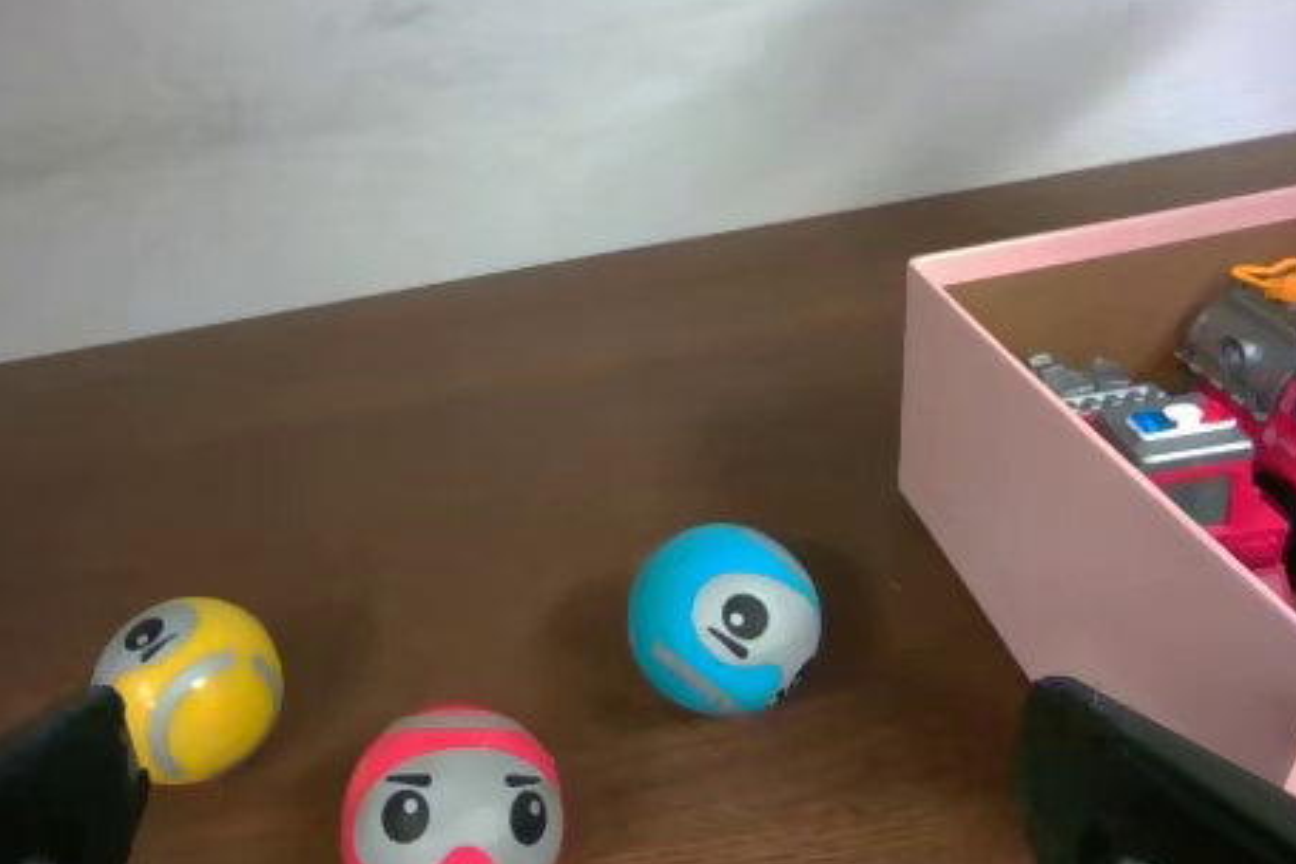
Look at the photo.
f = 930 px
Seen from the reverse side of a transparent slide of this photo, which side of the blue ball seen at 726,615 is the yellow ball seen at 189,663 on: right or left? Right.
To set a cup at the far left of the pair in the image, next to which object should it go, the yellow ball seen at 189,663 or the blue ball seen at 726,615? The yellow ball.
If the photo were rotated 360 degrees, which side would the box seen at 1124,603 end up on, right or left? Right.
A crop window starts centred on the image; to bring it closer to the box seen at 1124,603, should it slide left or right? Right.
